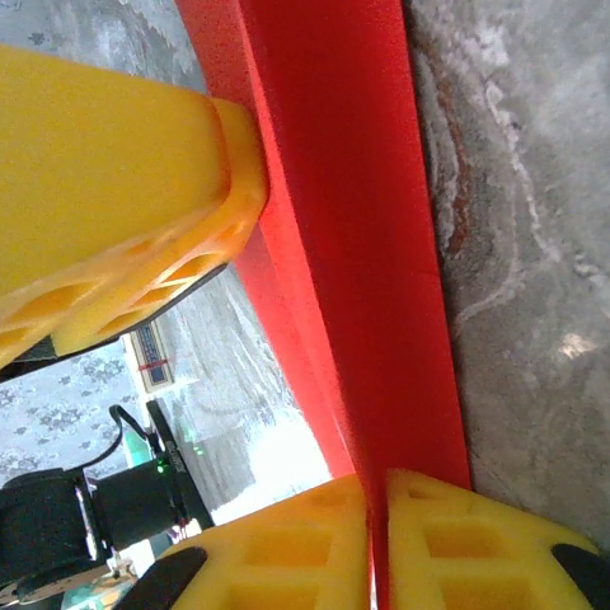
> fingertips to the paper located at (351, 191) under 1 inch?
no
